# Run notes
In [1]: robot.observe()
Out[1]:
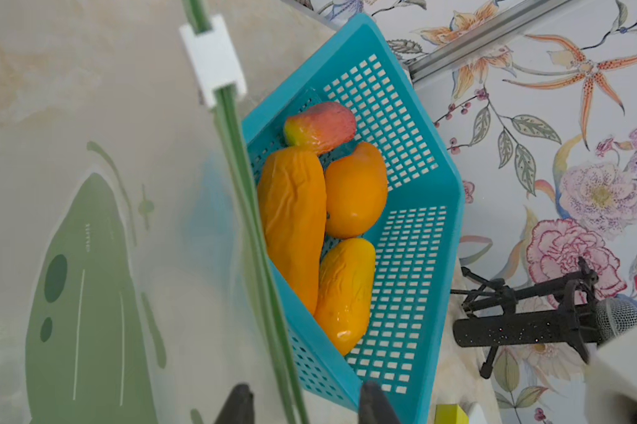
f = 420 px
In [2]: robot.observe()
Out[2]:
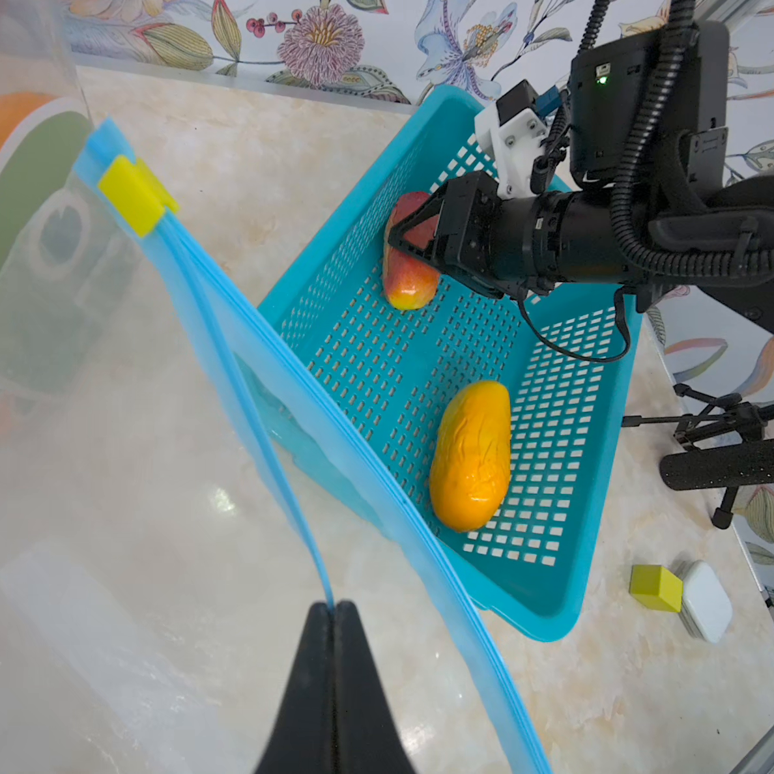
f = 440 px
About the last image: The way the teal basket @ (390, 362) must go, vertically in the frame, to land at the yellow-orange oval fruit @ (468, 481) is down.
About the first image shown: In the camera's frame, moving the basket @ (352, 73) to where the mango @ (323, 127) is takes 4.0 cm to the left, 7.2 cm down and 7.6 cm back.
